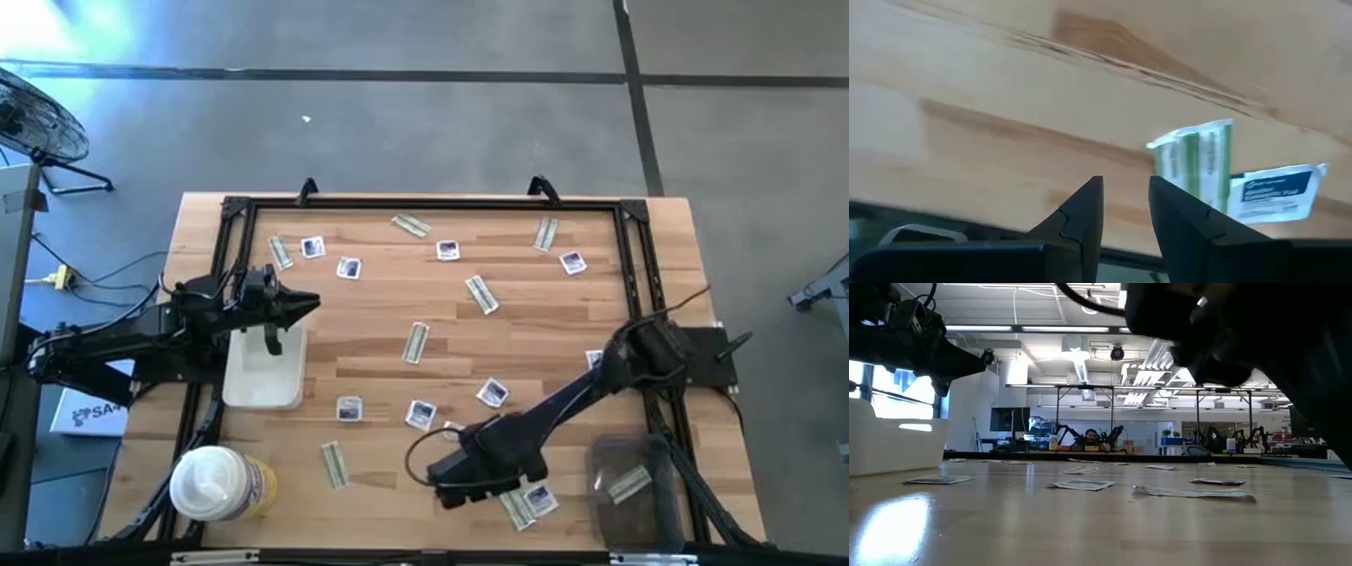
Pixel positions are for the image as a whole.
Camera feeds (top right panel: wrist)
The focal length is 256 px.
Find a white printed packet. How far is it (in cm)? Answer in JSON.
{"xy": [1274, 192], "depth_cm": 16.2}
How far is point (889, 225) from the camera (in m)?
0.169
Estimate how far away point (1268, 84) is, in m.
0.116
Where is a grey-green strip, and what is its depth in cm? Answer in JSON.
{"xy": [1194, 169], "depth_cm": 14.8}
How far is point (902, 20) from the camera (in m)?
0.099
